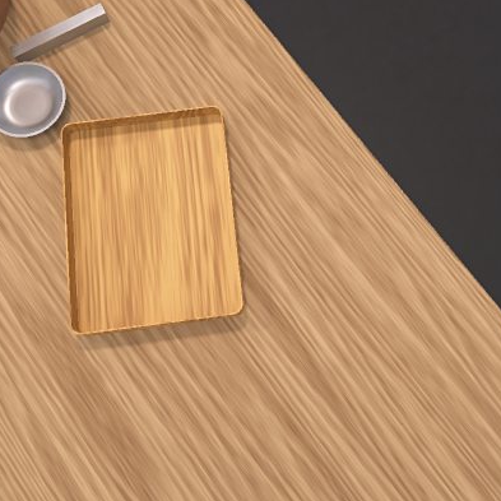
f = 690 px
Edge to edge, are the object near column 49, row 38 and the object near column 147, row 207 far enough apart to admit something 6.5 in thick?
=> No.
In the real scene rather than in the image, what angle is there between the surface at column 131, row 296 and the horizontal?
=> 0°.
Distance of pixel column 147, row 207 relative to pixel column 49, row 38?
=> 8.8 in.
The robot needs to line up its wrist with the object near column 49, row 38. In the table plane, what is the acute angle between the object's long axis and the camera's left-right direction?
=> 28°.
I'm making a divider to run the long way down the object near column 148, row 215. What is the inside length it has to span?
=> 8.8 in.
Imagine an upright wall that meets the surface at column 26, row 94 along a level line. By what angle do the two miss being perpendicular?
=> 0°.
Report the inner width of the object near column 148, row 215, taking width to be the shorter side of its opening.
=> 6.7 in.
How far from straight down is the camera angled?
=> 12°.
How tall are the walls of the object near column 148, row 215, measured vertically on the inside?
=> 0.8 in.
